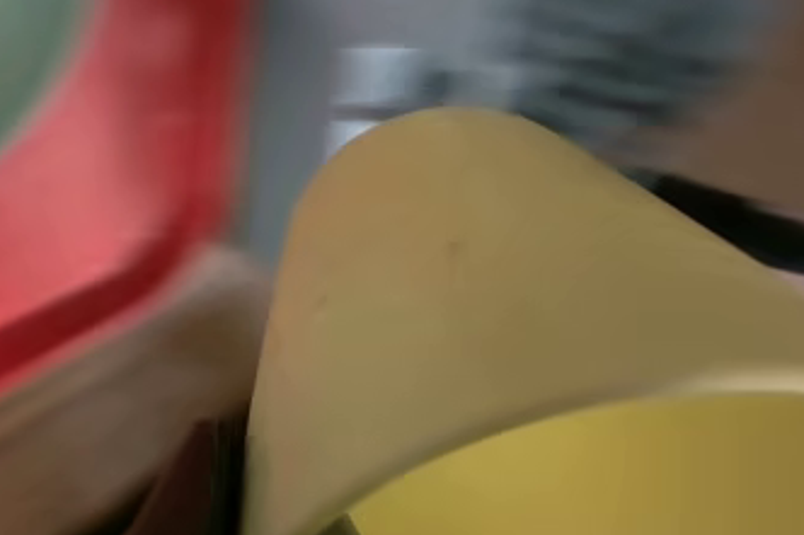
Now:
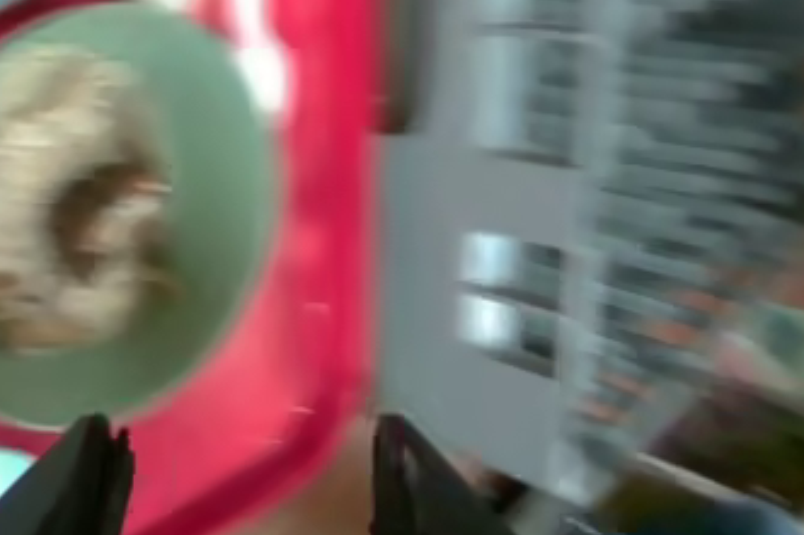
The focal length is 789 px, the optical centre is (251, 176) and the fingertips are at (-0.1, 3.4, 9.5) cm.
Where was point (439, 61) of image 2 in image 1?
out of view
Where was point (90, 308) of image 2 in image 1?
out of view
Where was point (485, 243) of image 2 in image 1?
[377, 55]
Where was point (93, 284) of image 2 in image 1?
out of view
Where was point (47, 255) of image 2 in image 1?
out of view
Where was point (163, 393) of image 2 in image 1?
out of view
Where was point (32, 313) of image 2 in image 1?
out of view
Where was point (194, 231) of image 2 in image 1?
out of view
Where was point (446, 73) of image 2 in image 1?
out of view
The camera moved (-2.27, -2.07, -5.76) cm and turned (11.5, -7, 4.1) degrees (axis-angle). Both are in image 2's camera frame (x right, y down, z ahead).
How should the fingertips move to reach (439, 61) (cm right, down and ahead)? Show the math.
Same point in image 1: out of view, so can't triangulate
Depth ≈ 33.0 cm
Right of the camera = (x - centre x) × depth / focal length = (439 - 251) × 33.0 / 789 = 7.9 cm
Down from the camera = (y - centre y) × depth / focal length = (61 - 176) × 33.0 / 789 = -4.8 cm
Offset = (right, down, depth) - fingertips = (7.9, -4.8, 33.0) - (-0.1, 3.4, 9.5) = (8.0, -8.2, 23.5) cm
Between the fingers? no
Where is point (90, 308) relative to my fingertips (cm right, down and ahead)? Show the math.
Same point in image 1: out of view, so can't triangulate
Depth ≈ 24.7 cm
Right of the camera = (x - centre x) × depth / focal length = (90 - 251) × 24.7 / 789 = -5.0 cm
Down from the camera = (y - centre y) × depth / focal length = (308 - 176) × 24.7 / 789 = 4.1 cm
Offset = (right, down, depth) - fingertips = (-5.0, 4.1, 24.7) - (-0.1, 3.4, 9.5) = (-4.9, 0.7, 15.2) cm
Between the fingers? no
